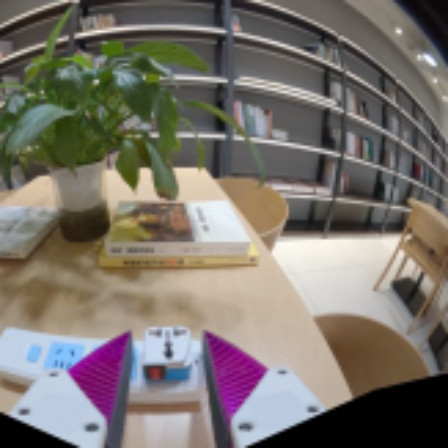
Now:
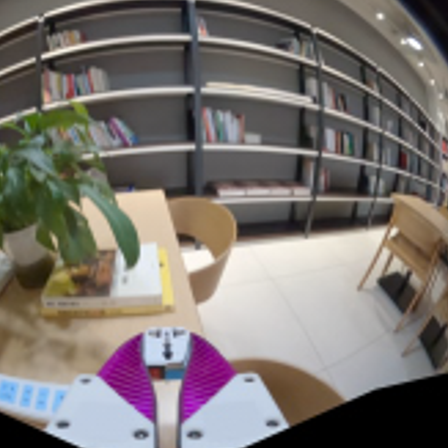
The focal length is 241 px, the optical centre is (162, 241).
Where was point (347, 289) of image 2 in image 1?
[364, 289]
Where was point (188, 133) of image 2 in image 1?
[216, 124]
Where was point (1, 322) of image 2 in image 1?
[41, 276]
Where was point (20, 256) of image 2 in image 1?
[71, 203]
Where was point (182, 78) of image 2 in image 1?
[214, 70]
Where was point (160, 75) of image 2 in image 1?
[192, 65]
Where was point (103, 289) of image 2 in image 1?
[184, 235]
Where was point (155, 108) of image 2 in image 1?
[185, 97]
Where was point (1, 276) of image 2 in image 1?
[41, 226]
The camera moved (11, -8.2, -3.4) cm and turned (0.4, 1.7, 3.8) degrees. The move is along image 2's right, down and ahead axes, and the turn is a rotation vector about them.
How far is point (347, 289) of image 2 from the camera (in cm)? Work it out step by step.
Match in image 1: (364, 289)
Lens distortion: too large to triangulate
Estimated depth ~ 129.0 cm
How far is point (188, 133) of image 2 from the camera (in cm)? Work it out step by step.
Match in image 1: (216, 124)
Lens distortion: too large to triangulate
Estimated depth ~ 175.6 cm
